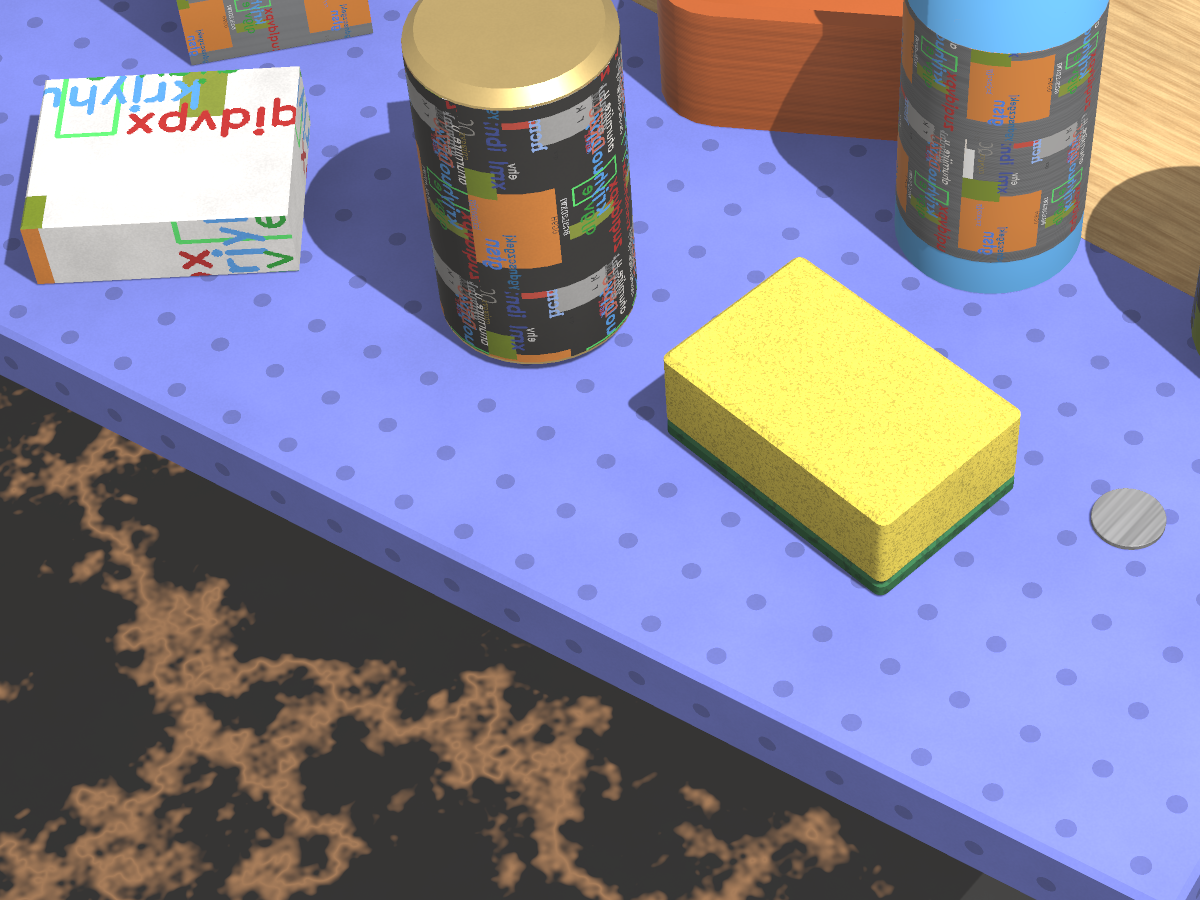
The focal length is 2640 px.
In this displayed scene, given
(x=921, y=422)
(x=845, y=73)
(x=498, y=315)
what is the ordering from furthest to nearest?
(x=845, y=73), (x=498, y=315), (x=921, y=422)

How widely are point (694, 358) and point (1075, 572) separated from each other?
0.437ft

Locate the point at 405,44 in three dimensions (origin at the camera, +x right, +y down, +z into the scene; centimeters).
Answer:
(-5.8, -12.2, 79.4)

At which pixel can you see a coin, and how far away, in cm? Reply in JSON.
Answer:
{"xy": [1128, 518], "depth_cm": 81.2}

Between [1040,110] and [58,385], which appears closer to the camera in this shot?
[1040,110]

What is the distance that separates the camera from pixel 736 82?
3.006ft

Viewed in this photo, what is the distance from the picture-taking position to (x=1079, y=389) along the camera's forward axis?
848mm

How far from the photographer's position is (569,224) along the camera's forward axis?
2.683 ft

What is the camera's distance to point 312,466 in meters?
0.846

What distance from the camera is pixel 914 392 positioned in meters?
0.803

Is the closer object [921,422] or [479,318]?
[921,422]

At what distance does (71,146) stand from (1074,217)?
34.0cm

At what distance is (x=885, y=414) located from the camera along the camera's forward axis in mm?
798

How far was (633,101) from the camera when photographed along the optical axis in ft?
3.101

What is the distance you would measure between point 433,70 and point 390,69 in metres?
0.185

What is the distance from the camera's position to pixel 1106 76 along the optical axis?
0.939 meters

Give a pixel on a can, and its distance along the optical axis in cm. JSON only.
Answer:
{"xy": [524, 171], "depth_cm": 79.5}

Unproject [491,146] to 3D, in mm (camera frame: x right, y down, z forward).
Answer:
(-32, -90, 788)

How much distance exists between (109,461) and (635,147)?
2.788ft
